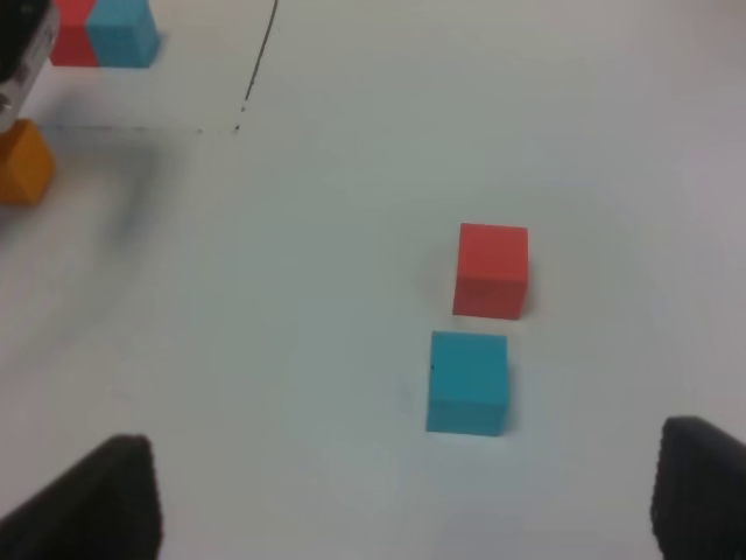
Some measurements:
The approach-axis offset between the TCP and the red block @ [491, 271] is 259 mm.
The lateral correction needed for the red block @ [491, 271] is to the right.
